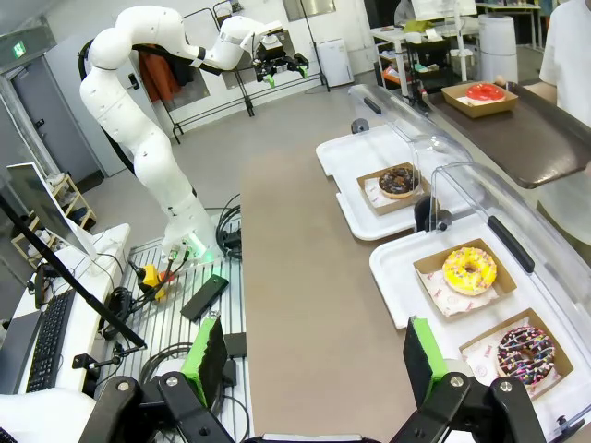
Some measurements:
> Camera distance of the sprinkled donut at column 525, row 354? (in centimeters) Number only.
37.2
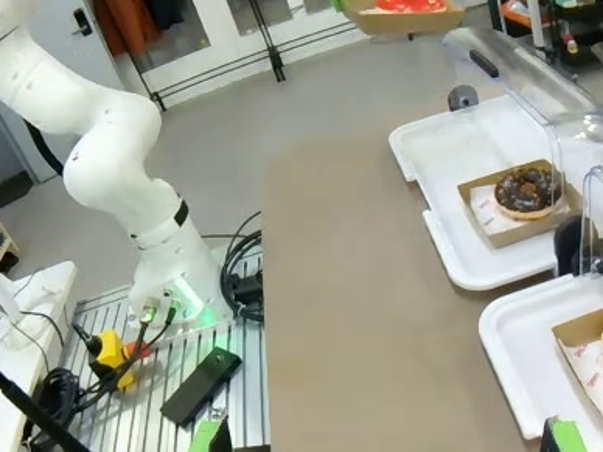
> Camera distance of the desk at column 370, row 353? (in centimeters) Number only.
64.4
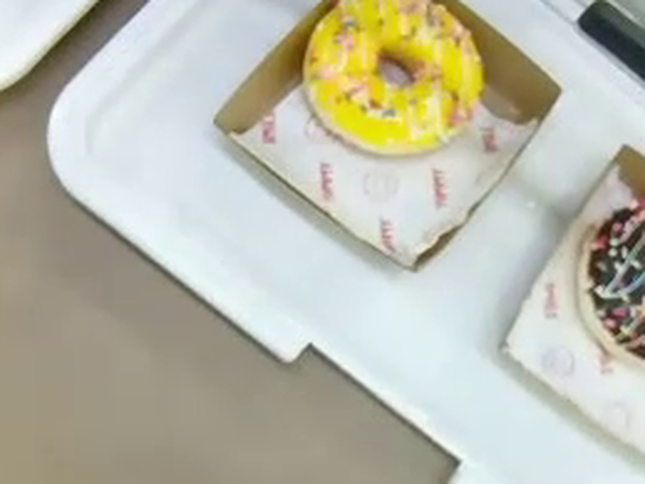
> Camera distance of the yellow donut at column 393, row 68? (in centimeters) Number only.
48.6
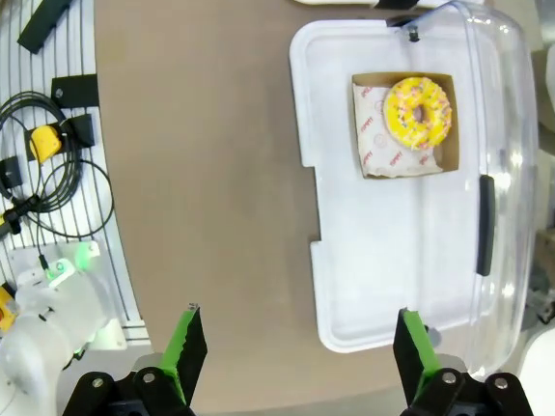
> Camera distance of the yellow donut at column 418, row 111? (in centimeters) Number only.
41.3
